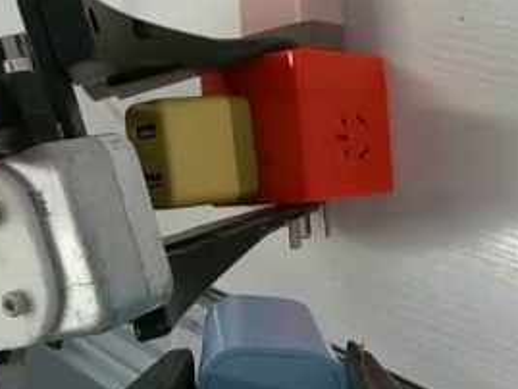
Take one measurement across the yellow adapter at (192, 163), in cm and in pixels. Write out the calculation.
Physical size: about 3.8 cm
Edge pixels: (186, 99), (197, 204)
Size in pixels = sqrt((197 - 186)^2 + (204 - 99)^2) = 106 px
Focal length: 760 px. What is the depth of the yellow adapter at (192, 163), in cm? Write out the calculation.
Distance from the camera = focal length * physical size / size in pixels = 760 * 3.8 / 106 = 27.2 cm
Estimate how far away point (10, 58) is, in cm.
20.8
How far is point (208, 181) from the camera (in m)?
0.280
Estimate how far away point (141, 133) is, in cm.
27.7
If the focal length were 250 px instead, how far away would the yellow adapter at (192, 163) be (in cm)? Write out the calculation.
Distance from the camera = focal length * physical size / size in pixels = 250 * 3.8 / 106 = 9.0 cm
